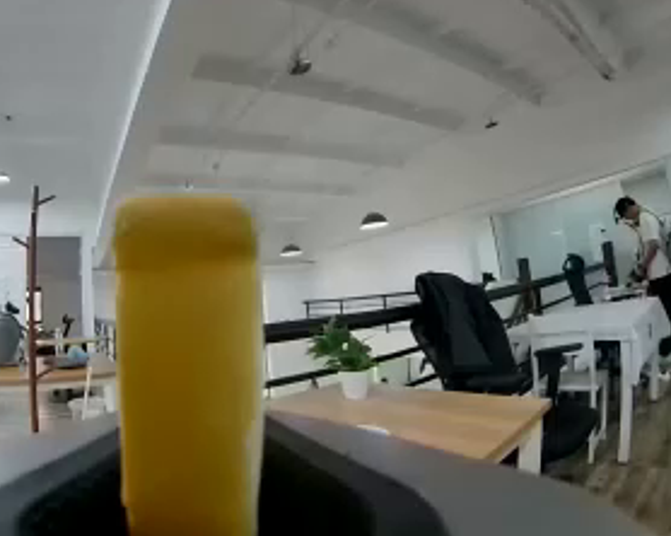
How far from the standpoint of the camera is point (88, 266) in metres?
4.64

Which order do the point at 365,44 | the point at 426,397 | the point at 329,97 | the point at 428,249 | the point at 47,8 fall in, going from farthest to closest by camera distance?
1. the point at 428,249
2. the point at 329,97
3. the point at 365,44
4. the point at 47,8
5. the point at 426,397

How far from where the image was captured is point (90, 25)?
7.312ft

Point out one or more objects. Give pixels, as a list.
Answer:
- bread (189,443)

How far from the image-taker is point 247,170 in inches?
239.69

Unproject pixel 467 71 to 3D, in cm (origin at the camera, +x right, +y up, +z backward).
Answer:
(178.0, 238.3, -440.8)

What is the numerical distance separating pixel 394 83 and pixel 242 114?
199.4 cm

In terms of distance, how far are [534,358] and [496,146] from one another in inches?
187.50

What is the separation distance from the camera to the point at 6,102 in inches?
106.40

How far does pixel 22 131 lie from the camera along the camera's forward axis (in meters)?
3.32

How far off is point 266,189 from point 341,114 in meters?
2.39

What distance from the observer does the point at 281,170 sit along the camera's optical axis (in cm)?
632.8

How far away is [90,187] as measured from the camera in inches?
191.33

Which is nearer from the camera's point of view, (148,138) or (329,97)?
(148,138)

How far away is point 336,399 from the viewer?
129.1cm

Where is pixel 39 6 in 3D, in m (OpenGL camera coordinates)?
(-2.181, 2.129, -1.805)

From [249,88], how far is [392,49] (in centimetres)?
166.8

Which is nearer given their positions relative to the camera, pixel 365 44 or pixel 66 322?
pixel 365 44
